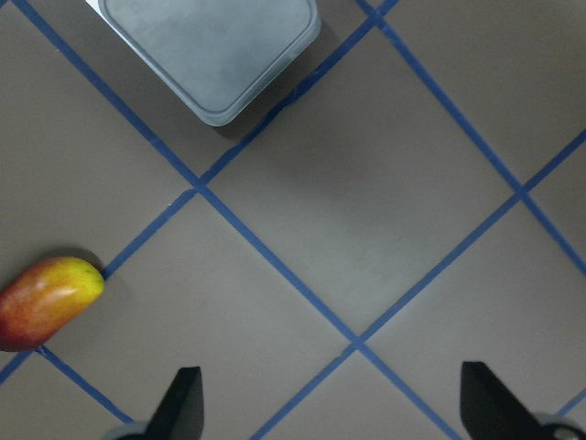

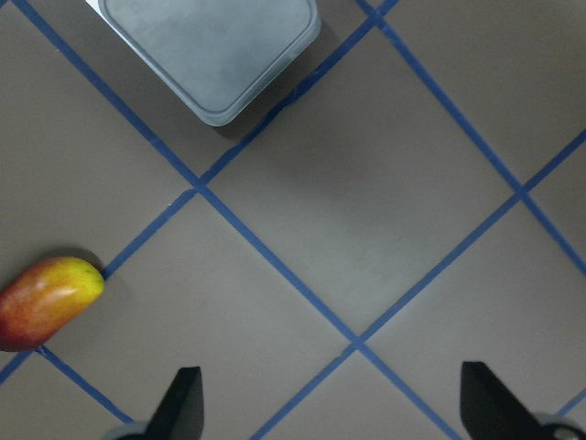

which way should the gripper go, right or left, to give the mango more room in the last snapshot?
Right.
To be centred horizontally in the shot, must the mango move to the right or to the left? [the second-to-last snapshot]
Right.
